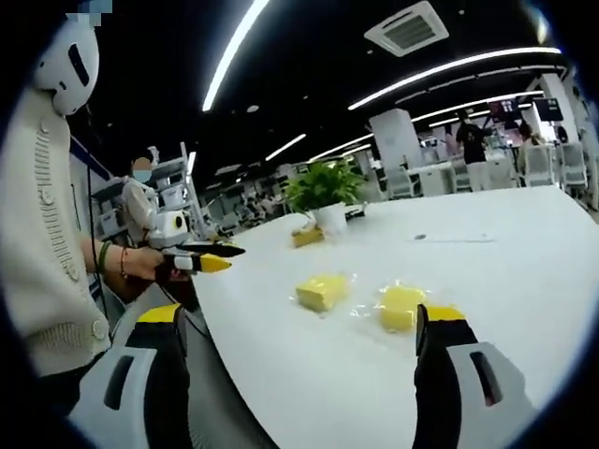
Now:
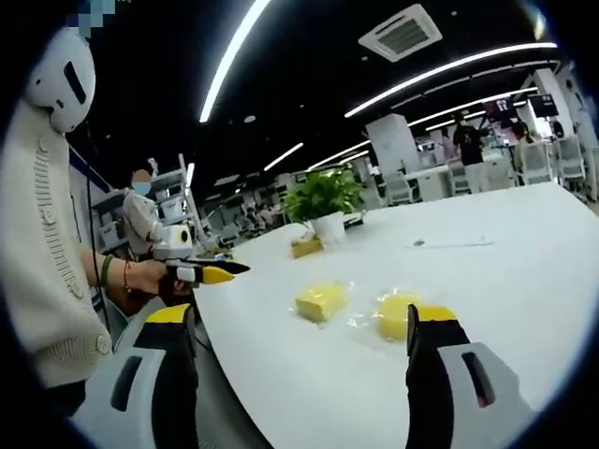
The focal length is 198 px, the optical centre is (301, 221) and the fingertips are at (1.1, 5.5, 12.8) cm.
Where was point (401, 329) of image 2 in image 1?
[403, 321]
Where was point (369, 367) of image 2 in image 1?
[371, 358]
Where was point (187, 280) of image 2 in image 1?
[185, 268]
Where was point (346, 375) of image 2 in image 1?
[348, 366]
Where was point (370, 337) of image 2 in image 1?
[371, 328]
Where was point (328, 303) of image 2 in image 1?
[330, 293]
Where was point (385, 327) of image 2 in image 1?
[387, 319]
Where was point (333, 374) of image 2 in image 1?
[335, 365]
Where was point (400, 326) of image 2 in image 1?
[402, 318]
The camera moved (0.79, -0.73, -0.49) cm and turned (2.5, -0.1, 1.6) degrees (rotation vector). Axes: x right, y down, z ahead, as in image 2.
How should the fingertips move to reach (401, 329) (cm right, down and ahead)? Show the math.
Match in image 1: (403, 321)
Lens distortion: too large to triangulate
Estimated depth ≈ 23.0 cm
Right of the camera ≈ 14.6 cm
Down from the camera ≈ 15.8 cm
From the fingertips = (right, down, depth) - fingertips = (14.6, 15.8, 23.0) - (1.1, 5.5, 12.8) = (13.5, 10.3, 10.2) cm
If I closed now, would that point be between the fingertips? no
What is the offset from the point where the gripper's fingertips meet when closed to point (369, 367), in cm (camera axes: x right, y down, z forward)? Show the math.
Match in image 1: (371, 358)
Lens distortion: too large to triangulate
Estimated depth ≈ 20.6 cm
Right of the camera ≈ 9.4 cm
Down from the camera ≈ 20.2 cm
From the fingertips = (right, down, depth) - fingertips = (9.4, 20.2, 20.6) - (1.1, 5.5, 12.8) = (8.3, 14.7, 7.8) cm
If I closed now, would that point be between the fingertips? no
